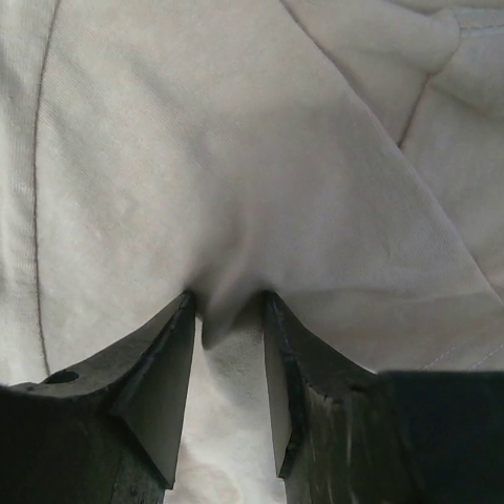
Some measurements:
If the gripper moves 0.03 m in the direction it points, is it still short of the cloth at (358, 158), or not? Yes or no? No.
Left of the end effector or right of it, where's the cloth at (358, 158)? right
